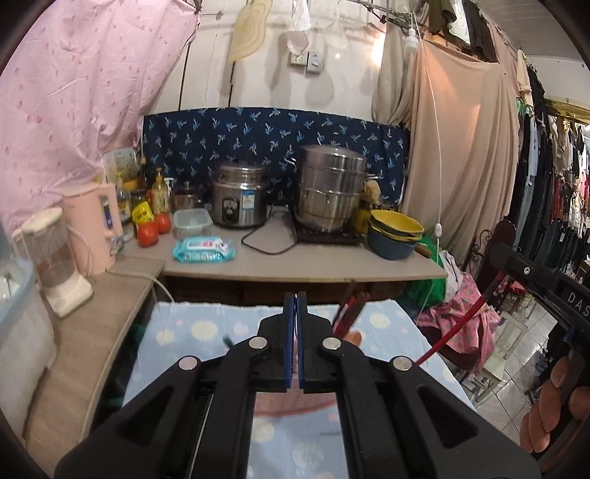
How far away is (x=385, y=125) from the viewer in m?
1.055

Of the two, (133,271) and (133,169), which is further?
(133,169)

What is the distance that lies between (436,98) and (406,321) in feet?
3.657

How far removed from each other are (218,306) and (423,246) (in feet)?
2.998

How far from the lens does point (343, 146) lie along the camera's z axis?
1.092m

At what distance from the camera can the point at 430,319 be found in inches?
36.24

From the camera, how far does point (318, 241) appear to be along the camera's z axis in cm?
89.8

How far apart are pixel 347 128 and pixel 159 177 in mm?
951

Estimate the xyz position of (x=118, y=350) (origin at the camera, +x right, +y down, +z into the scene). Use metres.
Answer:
(-0.351, 0.221, 0.304)

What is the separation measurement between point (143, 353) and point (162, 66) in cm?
122.8

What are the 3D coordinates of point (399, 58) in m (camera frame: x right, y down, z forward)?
(0.574, -1.001, 0.856)

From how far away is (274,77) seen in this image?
98.3 centimetres

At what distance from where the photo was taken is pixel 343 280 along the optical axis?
2.300 feet

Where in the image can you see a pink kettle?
[94,228]

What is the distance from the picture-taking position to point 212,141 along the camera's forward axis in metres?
0.998

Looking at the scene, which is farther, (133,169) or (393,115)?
(393,115)

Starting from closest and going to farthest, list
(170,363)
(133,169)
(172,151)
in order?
1. (170,363)
2. (133,169)
3. (172,151)

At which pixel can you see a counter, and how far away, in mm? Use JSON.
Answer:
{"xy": [332, 262], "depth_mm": 778}

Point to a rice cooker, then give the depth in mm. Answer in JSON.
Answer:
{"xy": [240, 199], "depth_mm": 848}

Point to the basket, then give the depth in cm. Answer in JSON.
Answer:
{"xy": [295, 402], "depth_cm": 28.9}

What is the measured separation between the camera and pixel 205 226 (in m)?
0.766
